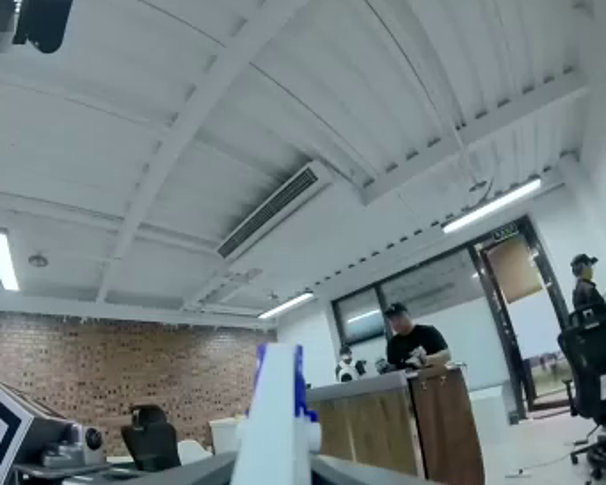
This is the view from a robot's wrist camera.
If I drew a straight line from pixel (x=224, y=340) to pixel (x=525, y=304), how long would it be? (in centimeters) 457 cm or so.
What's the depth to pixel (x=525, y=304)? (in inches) 114 in from the camera.
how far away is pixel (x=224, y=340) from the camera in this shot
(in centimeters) Somewhere near 430 cm.
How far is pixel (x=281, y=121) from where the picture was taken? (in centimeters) It's 195 cm away.
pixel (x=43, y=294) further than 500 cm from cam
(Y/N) N
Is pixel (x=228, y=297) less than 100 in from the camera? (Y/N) N
